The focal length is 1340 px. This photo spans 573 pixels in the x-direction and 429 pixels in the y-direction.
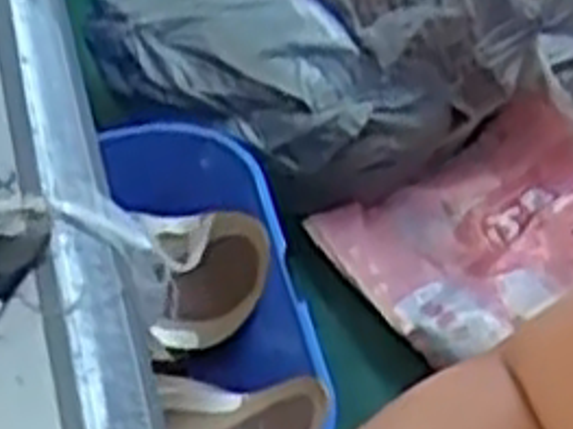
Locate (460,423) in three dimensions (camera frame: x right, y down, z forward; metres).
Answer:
(0.050, 0.060, 0.385)

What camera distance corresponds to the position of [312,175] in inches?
60.54

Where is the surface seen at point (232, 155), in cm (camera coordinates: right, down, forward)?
(-6.0, -6.5, 148.7)

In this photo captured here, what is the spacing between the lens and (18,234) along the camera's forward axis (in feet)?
1.825

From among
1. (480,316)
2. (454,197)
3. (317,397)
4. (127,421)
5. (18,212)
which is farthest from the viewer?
(454,197)

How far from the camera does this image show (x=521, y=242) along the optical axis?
4.740ft

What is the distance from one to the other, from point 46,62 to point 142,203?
2.678 feet

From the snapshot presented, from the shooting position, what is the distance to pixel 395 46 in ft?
4.919

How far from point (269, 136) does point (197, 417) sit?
1.236 feet

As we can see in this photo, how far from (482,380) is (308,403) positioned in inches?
34.06

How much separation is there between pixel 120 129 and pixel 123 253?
915mm

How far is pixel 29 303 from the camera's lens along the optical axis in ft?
1.736

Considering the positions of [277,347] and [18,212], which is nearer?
[18,212]

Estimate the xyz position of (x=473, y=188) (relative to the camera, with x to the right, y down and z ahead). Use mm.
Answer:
(220, -31, 1565)

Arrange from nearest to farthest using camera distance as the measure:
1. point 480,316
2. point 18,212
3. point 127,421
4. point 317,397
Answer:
point 127,421 < point 18,212 < point 317,397 < point 480,316

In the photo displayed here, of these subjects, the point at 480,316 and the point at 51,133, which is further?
the point at 480,316

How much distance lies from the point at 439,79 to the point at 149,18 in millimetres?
356

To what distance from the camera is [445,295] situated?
1.450m

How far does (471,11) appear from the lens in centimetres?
148.8

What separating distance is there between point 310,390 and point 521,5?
53.5cm

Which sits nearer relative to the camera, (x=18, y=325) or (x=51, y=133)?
(x=18, y=325)

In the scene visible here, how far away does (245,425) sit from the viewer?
128.5 cm

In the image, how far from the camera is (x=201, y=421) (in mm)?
1319
